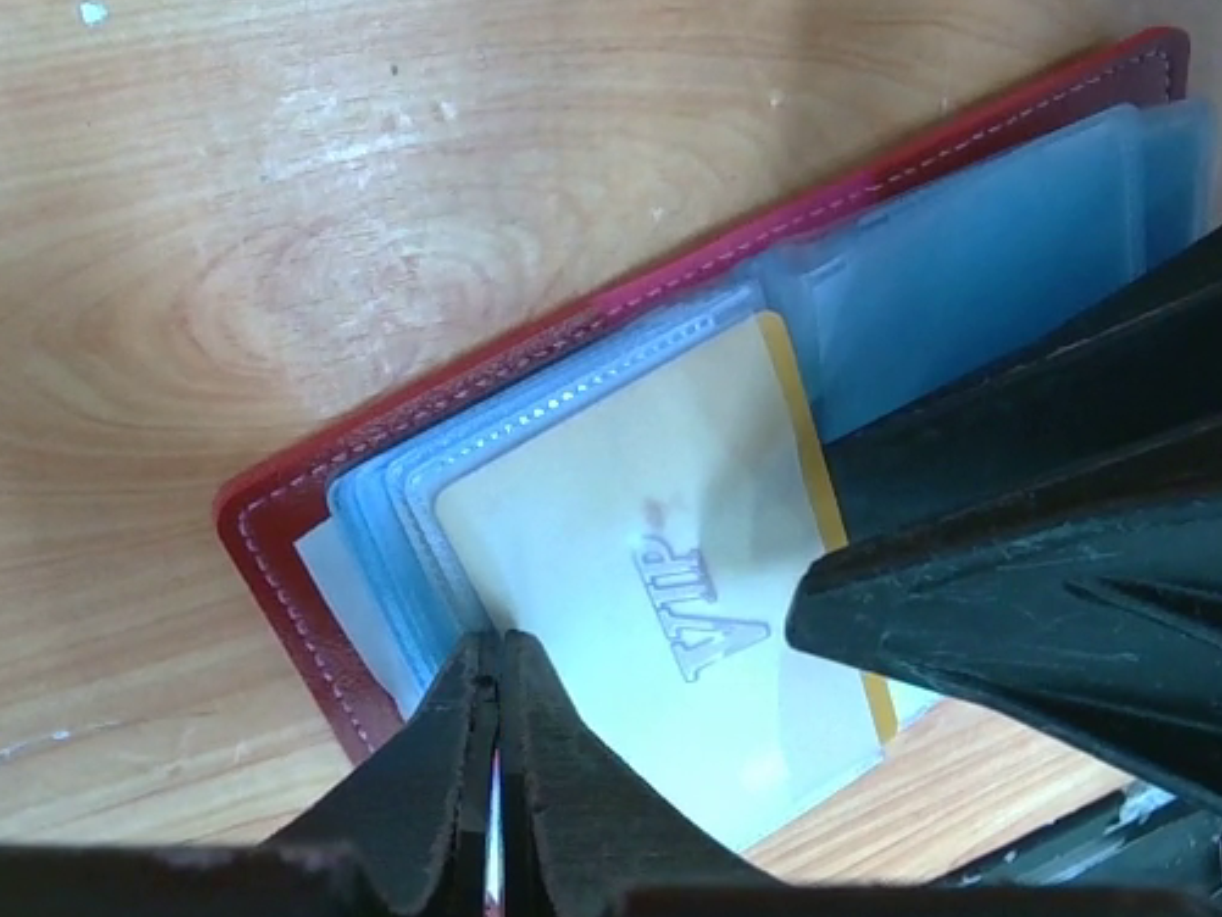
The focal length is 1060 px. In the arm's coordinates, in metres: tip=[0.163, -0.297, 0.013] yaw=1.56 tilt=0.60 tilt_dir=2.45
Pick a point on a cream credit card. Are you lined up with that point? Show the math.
Cream credit card: pixel (647, 545)
Where the gripper would land if lowered vertically: (469, 619)
Gap right in the picture ≈ 0.022 m
Gap up in the picture ≈ 0.013 m
Picture right, in the arm's axes = (cos(yaw), sin(yaw)) = (cos(1.56), sin(1.56)) = (0.011, 1.000)
Picture up, in the arm's axes = (-sin(yaw), cos(yaw)) = (-1.000, 0.011)
Move = gap right × picture right + gap up × picture up = 0.022 × (0.011, 1.000) + 0.013 × (-1.000, 0.011) = (-0.013, 0.022) m
Goal = tip + move = (0.163, -0.297) + (-0.013, 0.022) = (0.150, -0.275) m
Distance to move = √((-0.013)² + 0.022²) = 0.026 m
Lined up (within 0.02 m)? 0.026 ≥ 0.02, so no
